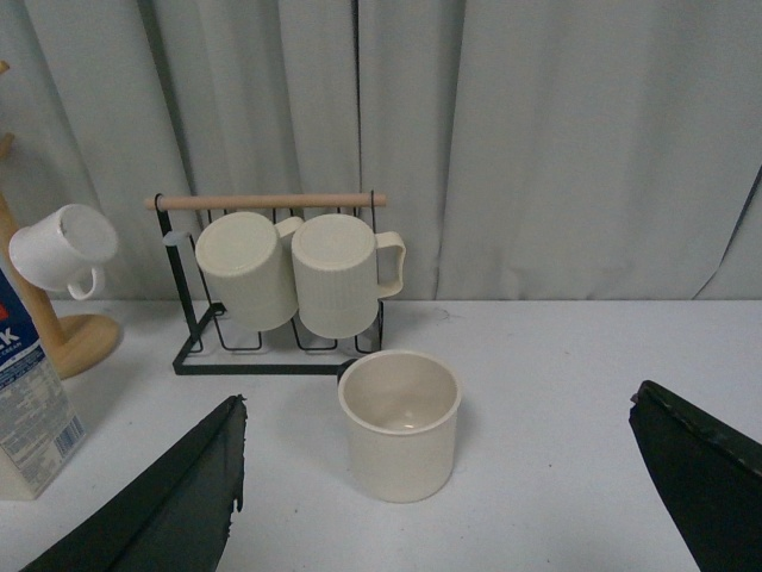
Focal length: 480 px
Prompt: wondering how long the cup at pixel (398, 393) is
Response: ~4.7 inches

Prompt: Could you estimate how far the white mug at pixel (242, 253) is from the camera?
Response: ~16.5 inches

Prompt: Determine whether the cup at pixel (398, 393) is narrower than 2 inches.
Response: Nope

Prompt: Estimate the distance that separates the white mug at pixel (242, 253) and the cup at pixel (398, 393).
Response: ~7.3 inches

